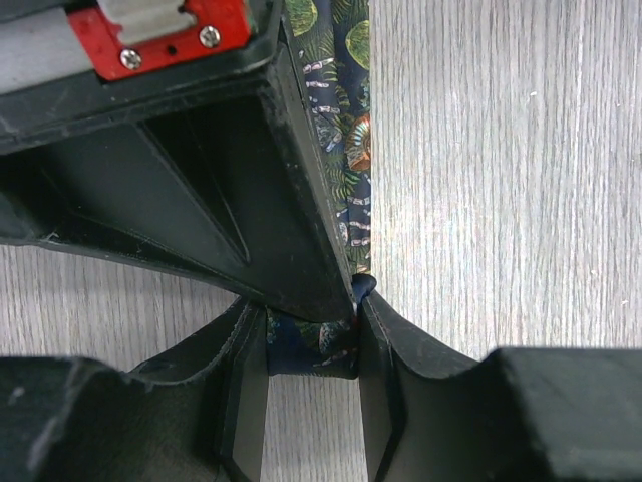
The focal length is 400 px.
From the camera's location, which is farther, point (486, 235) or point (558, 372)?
point (486, 235)

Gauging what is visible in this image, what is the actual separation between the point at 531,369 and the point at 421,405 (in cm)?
2.4

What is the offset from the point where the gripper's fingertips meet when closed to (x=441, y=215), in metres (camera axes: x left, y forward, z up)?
(-0.050, 0.002, 0.029)

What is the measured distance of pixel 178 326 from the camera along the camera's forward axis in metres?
0.150

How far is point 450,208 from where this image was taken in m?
0.152

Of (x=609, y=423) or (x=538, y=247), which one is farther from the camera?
(x=538, y=247)

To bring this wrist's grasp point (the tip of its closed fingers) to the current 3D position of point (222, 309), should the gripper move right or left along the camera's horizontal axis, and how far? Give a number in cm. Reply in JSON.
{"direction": "left", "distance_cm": 3.5}

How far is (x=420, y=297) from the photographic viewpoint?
154 mm

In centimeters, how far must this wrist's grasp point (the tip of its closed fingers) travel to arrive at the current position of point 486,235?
7.1

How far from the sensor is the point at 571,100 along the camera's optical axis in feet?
0.494

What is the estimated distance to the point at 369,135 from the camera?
0.462 ft

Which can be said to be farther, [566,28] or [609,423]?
[566,28]

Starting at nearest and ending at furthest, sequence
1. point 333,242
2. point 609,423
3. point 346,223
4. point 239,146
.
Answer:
point 609,423 < point 239,146 < point 333,242 < point 346,223

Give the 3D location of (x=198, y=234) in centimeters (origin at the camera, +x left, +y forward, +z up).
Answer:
(2.9, 9.2, 0.2)

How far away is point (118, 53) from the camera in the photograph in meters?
0.047

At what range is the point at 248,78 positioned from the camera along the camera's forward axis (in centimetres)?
5.2

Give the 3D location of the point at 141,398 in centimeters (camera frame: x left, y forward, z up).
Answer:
(2.1, 4.5, -1.8)

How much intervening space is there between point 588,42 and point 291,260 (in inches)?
5.72

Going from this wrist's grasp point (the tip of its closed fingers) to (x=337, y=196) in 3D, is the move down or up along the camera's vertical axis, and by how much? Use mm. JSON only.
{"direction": "up", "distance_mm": 35}

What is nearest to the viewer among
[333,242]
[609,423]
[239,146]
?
[609,423]

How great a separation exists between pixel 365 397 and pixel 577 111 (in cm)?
13.4

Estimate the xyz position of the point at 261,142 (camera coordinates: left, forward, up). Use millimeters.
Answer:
(11, 69, 18)

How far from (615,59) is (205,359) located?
0.181 m

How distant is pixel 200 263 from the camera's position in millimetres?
99

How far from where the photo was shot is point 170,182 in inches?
3.18

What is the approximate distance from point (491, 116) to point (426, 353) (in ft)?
0.355

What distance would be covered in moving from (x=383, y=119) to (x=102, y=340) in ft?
0.444
